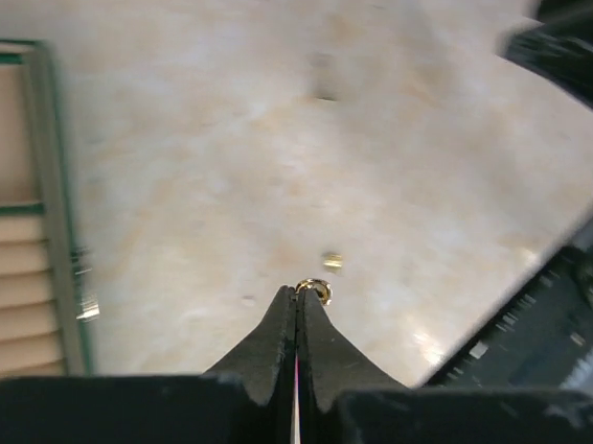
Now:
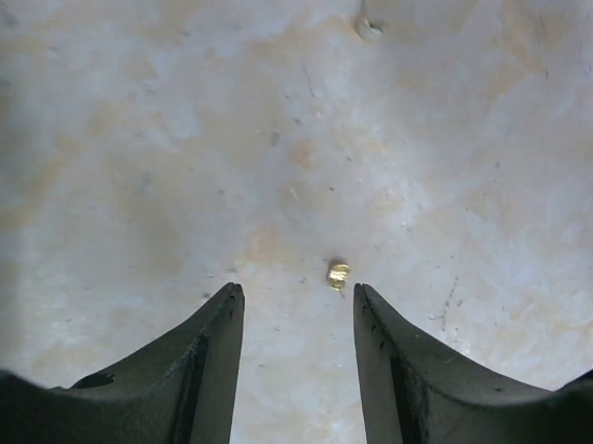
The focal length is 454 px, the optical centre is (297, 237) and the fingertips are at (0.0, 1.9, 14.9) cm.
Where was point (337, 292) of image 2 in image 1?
[333, 274]
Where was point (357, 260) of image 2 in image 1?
[341, 250]
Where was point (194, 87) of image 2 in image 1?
[218, 158]
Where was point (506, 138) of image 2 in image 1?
[422, 150]
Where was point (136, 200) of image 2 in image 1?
[193, 241]
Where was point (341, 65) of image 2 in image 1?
[308, 125]
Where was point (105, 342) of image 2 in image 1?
[187, 345]
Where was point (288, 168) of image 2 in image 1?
[288, 199]
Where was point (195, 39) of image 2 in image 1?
[213, 127]
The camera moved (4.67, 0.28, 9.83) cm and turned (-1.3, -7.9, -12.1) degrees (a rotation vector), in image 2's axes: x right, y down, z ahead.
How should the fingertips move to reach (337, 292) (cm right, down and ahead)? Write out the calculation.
Match in image 1: (333, 274)
Lens distortion: small
With the camera's turn undone = (333, 274) rotated by (1.3, 7.9, 12.1) degrees = (389, 278)
Disparity in x = 389 - 337 = 52 px
Pixels from centre = 389 - 297 = 92 px
Depth = (focal length * move right - pixels from centre * move ahead) / disparity = (454 * 4.67 - 92 * 9.83) / 52 = (2120.18 - 904.36) / 52 = 1215.82 / 52 = 23.4 cm
Right of the camera = (x - centre x) * depth / focal length = (337 - 297) * 23.4 / 454 = 2.1 cm
Down from the camera = (y - centre y) * depth / focal length = (292 - 237) * 23.4 / 454 = 2.8 cm
From the fingertips = (right, down, depth) - fingertips = (2.1, 2.8, 23.4) - (0.0, 1.9, 14.9) = (2.1, 0.9, 8.5) cm
Between the fingers? no
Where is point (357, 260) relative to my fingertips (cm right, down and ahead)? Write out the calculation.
Match in image 1: (341, 250)
Lens distortion: small
With the camera's turn undone = (341, 250) rotated by (1.3, 7.9, 12.1) degrees = (402, 256)
Disparity in x = 402 - 357 = 45 px
Pixels from centre = 402 - 297 = 105 px
Depth = (focal length * move right - pixels from centre * move ahead) / disparity = (454 * 4.67 - 105 * 9.83) / 45 = (2120.18 - 1032.15) / 45 = 1088.03 / 45 = 24.2 cm
Right of the camera = (x - centre x) * depth / focal length = (357 - 297) * 24.2 / 454 = 3.2 cm
Down from the camera = (y - centre y) * depth / focal length = (260 - 237) * 24.2 / 454 = 1.2 cm
From the fingertips = (right, down, depth) - fingertips = (3.2, 1.2, 24.2) - (0.0, 1.9, 14.9) = (3.2, -0.7, 9.3) cm
Between the fingers? no
